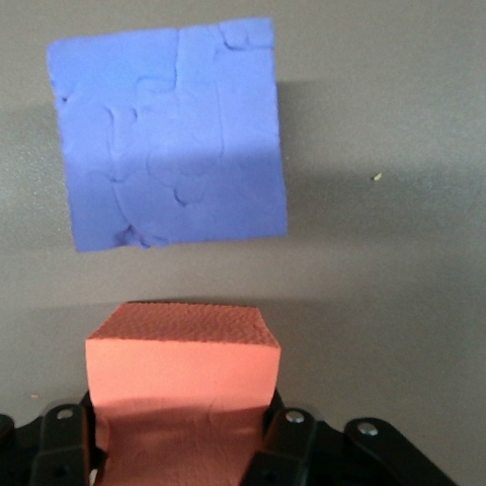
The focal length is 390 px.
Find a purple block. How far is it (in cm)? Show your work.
Pixel: (169, 110)
Endpoints: (61, 144), (277, 126)
Apparent size = sqrt((277 - 61)^2 + (144 - 126)^2) = 217 px
True size ≈ 5.8 cm
Distance from the camera = focal length * true size / apparent size = 390 * 5.8 / 217 = 10.4 cm
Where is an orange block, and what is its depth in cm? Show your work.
Pixel: (182, 375)
Endpoints: (90, 394), (272, 394)
Apparent size = 272 - 90 = 182 px
True size ≈ 5.8 cm
Distance from the camera = focal length * true size / apparent size = 390 * 5.8 / 182 = 12.4 cm
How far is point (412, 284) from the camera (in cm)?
17.2
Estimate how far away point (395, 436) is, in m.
0.105
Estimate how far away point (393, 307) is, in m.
0.174
